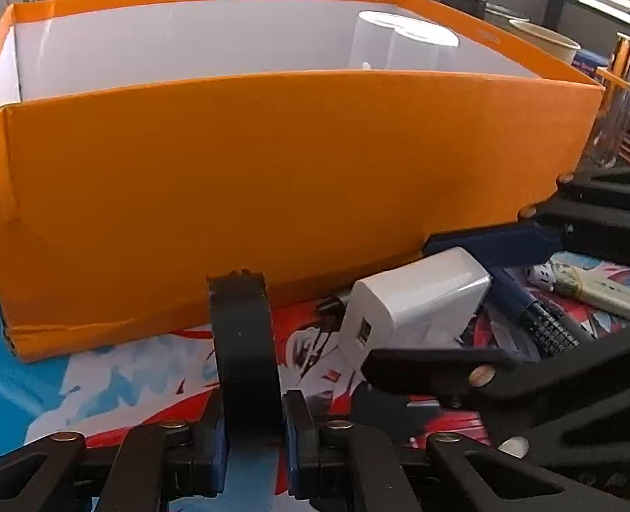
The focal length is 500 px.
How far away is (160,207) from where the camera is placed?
5.91 inches

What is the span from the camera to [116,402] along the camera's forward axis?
0.538 feet

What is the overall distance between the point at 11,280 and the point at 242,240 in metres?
0.081

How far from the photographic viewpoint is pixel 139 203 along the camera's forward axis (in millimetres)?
146

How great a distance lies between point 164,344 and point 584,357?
15.0 centimetres

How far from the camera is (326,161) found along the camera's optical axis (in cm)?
16.8

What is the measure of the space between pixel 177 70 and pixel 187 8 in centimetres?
4.5

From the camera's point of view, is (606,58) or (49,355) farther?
(606,58)

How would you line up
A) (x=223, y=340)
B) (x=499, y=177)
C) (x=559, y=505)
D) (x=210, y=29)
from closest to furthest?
(x=559, y=505) → (x=223, y=340) → (x=499, y=177) → (x=210, y=29)

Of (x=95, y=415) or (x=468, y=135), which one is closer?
(x=95, y=415)

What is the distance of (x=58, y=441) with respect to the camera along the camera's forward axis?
0.082 metres

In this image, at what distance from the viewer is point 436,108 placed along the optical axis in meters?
0.175

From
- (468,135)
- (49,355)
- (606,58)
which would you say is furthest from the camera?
(606,58)

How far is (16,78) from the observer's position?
25.3 centimetres

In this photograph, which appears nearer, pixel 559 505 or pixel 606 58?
pixel 559 505

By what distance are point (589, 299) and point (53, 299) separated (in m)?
0.257

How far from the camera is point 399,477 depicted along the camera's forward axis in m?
0.079

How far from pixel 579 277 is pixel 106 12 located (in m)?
0.319

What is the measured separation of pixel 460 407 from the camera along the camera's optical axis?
139mm

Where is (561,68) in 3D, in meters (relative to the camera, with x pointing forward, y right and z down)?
(0.246, 0.143, -0.108)

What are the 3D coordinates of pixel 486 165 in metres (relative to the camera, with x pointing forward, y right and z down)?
(0.208, 0.076, -0.040)

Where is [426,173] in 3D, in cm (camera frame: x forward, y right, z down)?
(19.3, 4.5, -3.3)
